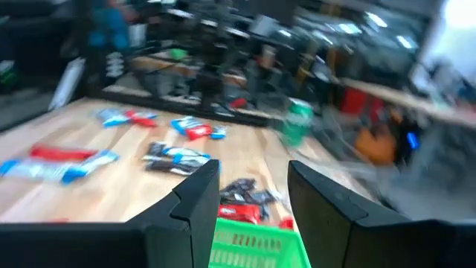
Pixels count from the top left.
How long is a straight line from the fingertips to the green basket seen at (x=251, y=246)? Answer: 7.5 in
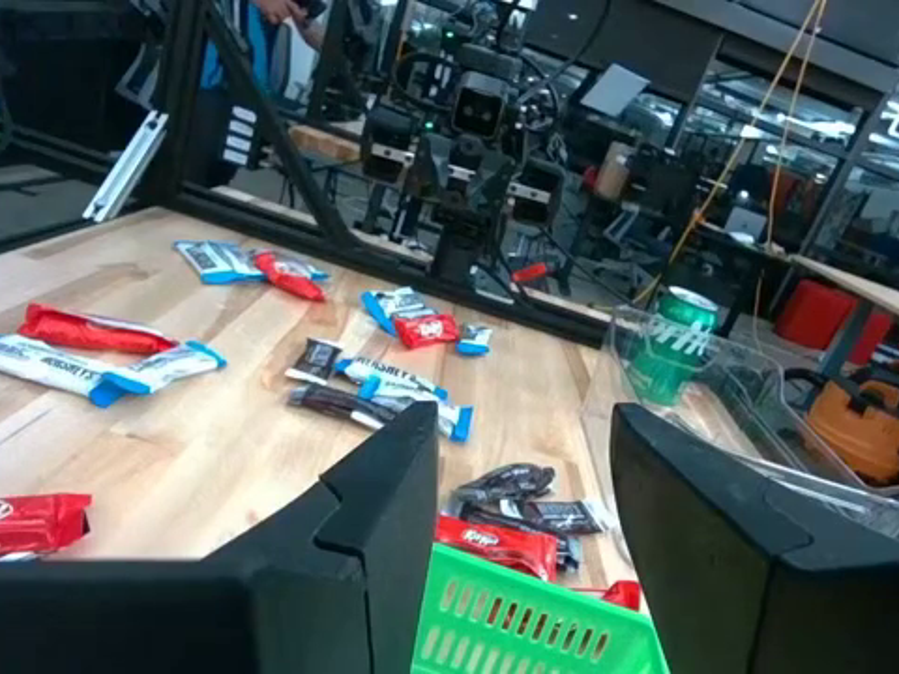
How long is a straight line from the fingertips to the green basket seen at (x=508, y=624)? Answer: 7.5 in
